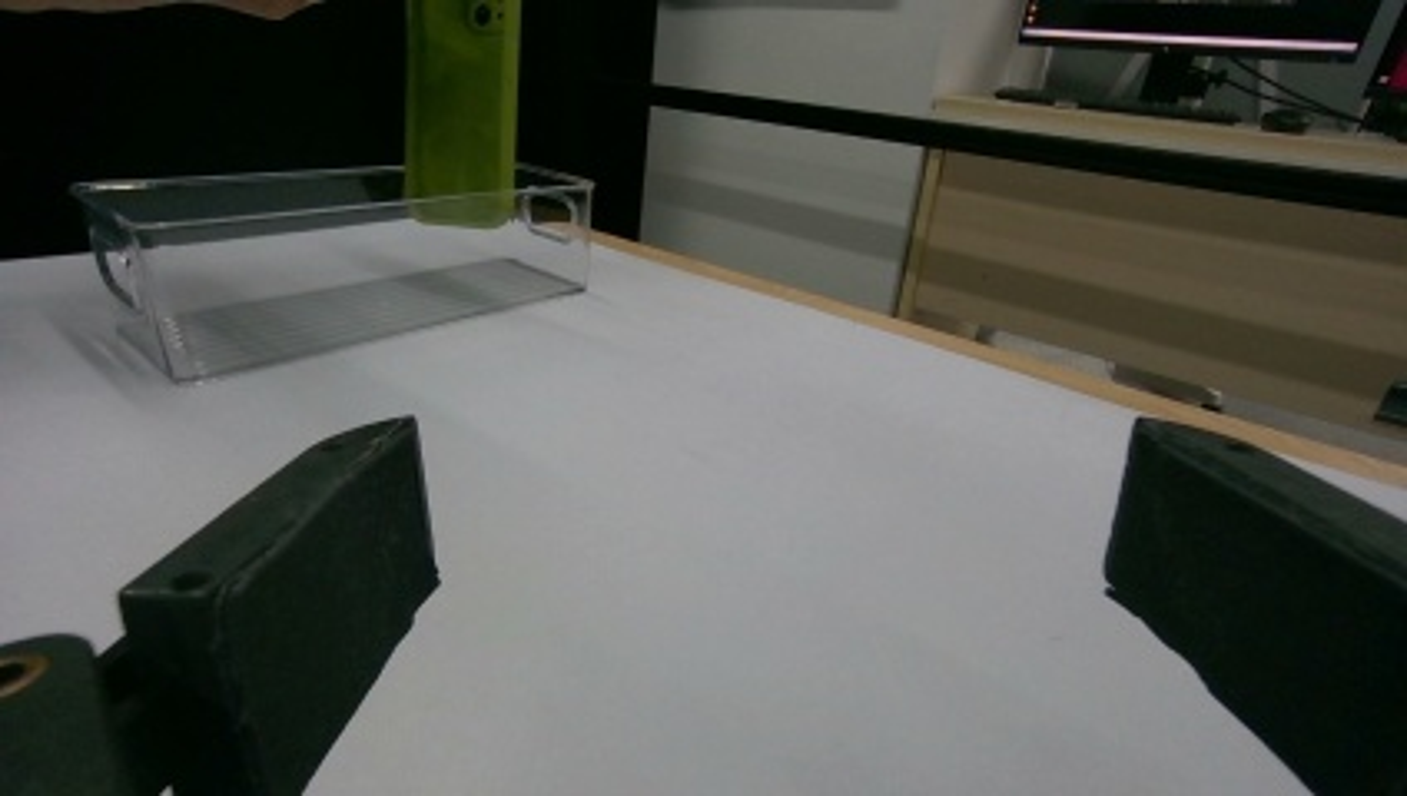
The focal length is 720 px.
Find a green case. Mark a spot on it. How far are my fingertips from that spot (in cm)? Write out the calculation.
Where the fingertips would meet: pixel (759, 439), depth ~ 11.2 cm
Green case: pixel (462, 71), depth ~ 43.3 cm
Forward = object depth - fingertip depth = 43.3 - 11.2 = 32.1 cm
Right of the fingertips ~ -15.3 cm
Down from the fingertips ~ -20.3 cm
Distance = sqrt(forward**2 + right**2 + down**2) = sqrt(32.1**2 + (-15.3)**2 + (-20.3)**2) = 40.9 cm
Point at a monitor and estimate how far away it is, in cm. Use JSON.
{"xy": [1315, 34], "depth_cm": 133.2}
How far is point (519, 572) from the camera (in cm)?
23.5
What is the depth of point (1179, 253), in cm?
125.2
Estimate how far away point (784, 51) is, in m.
1.538
